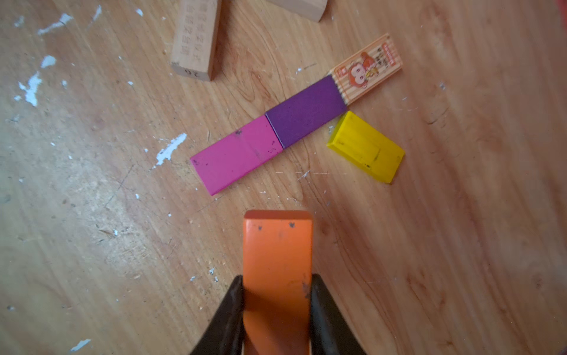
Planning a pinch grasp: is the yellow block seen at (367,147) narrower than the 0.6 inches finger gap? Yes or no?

No

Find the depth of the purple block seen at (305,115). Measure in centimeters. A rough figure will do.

15 centimeters

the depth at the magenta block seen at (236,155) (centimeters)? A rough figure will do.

14 centimeters

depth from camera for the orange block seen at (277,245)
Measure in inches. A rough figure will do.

3 inches

